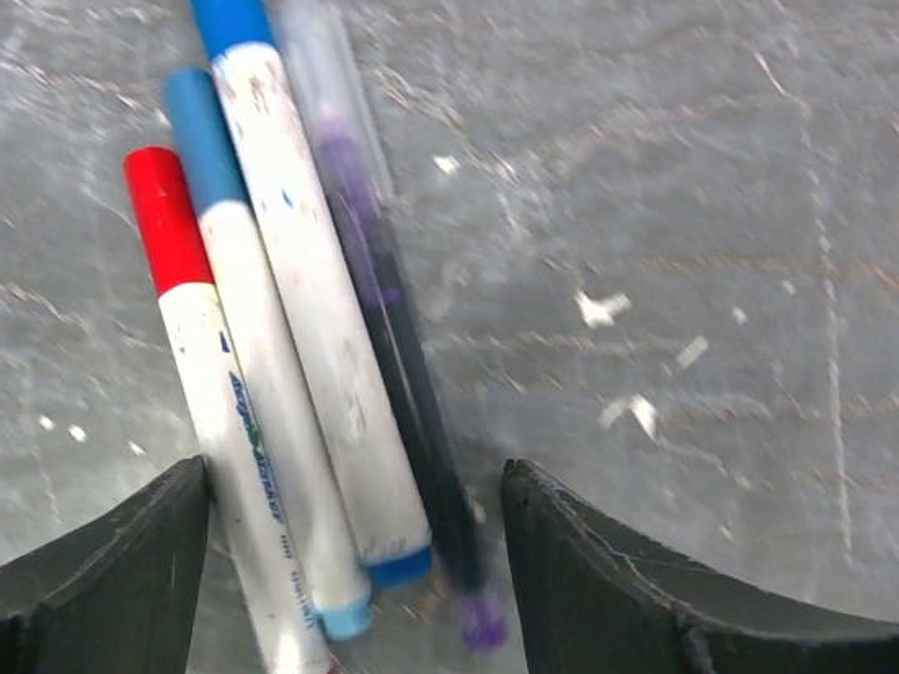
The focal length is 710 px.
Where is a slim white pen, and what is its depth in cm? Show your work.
Location: (376, 480)
Endpoints: (282, 296), (347, 276)
Size in the image = √((347 - 282)² + (296 - 276)²) = 68 px
Actual size ≈ 1.4 cm
Depth = focal length · actual size / size in the image = 710 · 1.4 / 68 = 14.6 cm
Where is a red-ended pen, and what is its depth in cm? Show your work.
Location: (294, 651)
Endpoints: (197, 440), (257, 422)
Size in the image = √((257 - 197)² + (440 - 422)²) = 63 px
Actual size ≈ 1.3 cm
Depth = focal length · actual size / size in the image = 710 · 1.3 / 63 = 14.7 cm
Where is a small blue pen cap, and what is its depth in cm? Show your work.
Location: (188, 93)
Endpoints: (177, 147), (227, 132)
Size in the image = √((227 - 177)² + (147 - 132)²) = 52 px
Actual size ≈ 1.1 cm
Depth = focal length · actual size / size in the image = 710 · 1.1 / 52 = 15.0 cm
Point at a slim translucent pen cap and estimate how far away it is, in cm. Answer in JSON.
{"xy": [314, 39], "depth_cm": 15.6}
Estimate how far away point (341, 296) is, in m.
0.141
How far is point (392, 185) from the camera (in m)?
0.155
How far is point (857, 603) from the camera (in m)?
0.153
